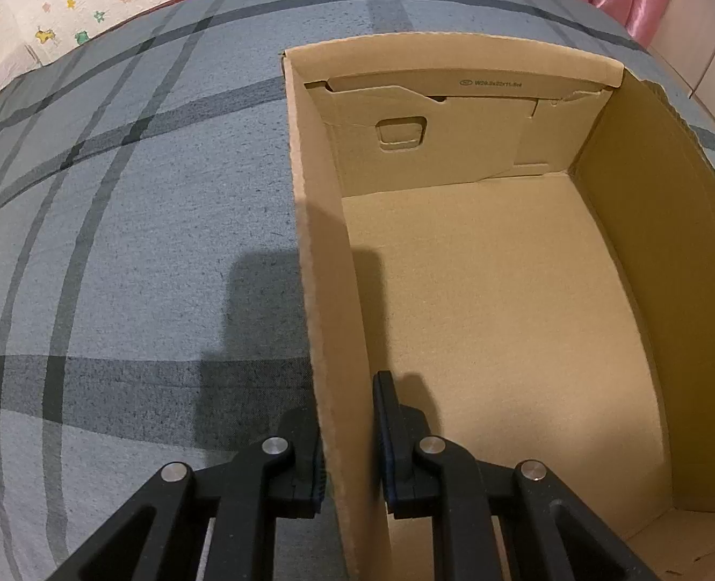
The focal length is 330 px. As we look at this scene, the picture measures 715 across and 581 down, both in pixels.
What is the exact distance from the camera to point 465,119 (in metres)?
0.171

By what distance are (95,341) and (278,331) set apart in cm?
14.9

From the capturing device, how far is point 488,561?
42 millimetres

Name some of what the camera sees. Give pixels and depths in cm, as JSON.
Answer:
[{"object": "cardboard box", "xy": [506, 301], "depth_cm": 18.7}]

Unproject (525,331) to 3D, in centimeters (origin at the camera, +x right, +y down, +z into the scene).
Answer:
(10.0, 2.4, 17.9)

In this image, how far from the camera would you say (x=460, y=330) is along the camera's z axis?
0.596 ft

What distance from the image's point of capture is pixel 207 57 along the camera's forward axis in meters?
0.336

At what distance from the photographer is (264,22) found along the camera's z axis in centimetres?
36.0

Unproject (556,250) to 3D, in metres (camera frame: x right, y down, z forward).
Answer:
(0.137, -0.028, 0.199)

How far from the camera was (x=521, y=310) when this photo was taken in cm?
18.4

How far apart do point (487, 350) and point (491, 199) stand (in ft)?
0.355

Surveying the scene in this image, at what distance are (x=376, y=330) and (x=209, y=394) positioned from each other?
0.105m

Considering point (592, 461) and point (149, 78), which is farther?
point (149, 78)

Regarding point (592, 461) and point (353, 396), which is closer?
point (353, 396)

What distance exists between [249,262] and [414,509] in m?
0.179

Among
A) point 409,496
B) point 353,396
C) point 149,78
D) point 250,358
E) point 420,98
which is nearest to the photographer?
point 409,496

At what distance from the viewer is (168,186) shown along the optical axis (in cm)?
24.3

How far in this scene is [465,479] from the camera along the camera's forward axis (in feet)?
0.212
